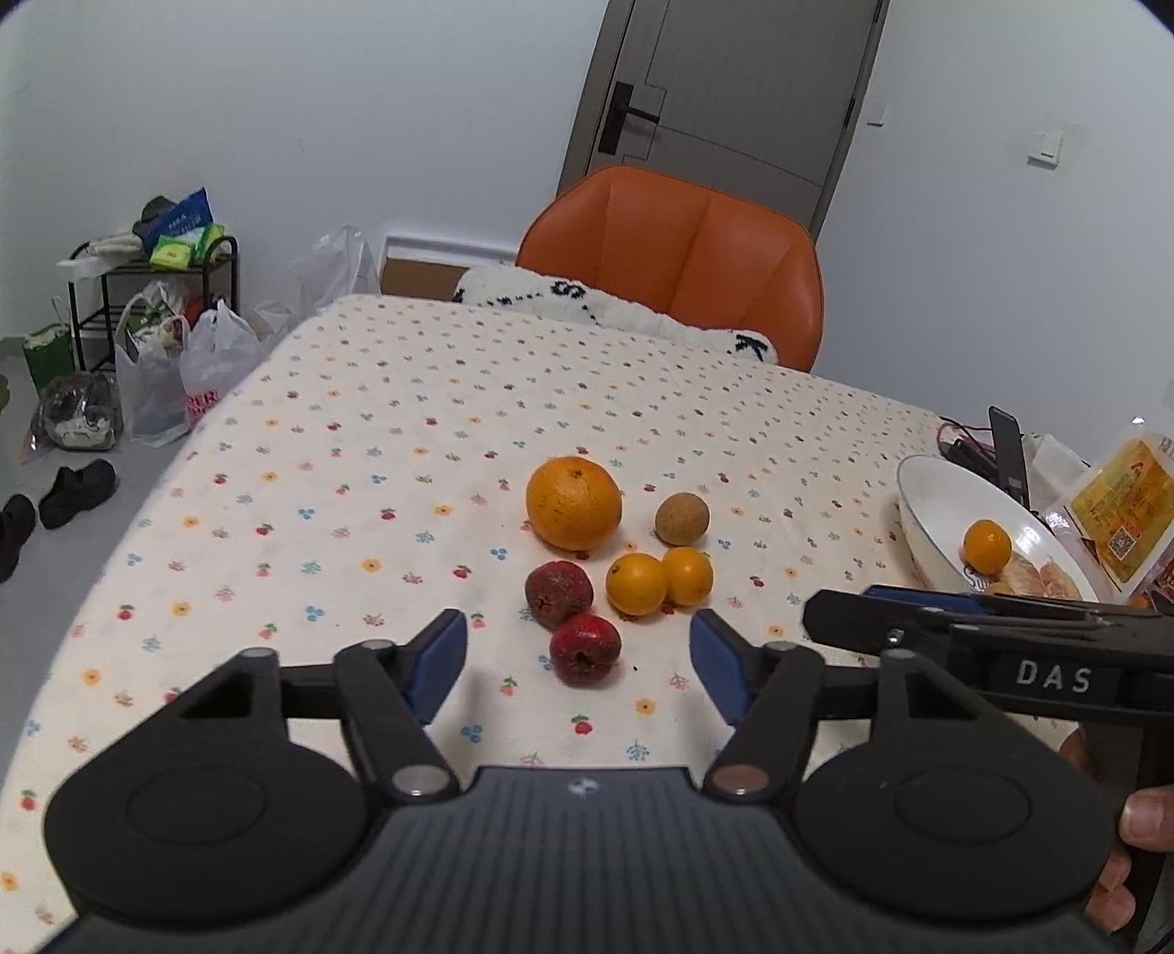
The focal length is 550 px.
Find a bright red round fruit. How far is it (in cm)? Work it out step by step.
Pixel: (585, 648)
Opposite edges: (553, 666), (618, 633)
Span in the image = √((618 - 553)² + (666 - 633)²) = 73 px
Real span ≈ 2.6 cm
Depth = focal length · real span / span in the image = 550 · 2.6 / 73 = 19.6 cm
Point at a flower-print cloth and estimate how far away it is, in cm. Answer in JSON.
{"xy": [381, 455], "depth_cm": 26.7}
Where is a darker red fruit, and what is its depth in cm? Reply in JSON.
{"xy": [557, 593], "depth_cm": 19.6}
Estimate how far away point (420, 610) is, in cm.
19.7
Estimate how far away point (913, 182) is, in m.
1.143
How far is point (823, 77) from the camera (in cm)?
125.9
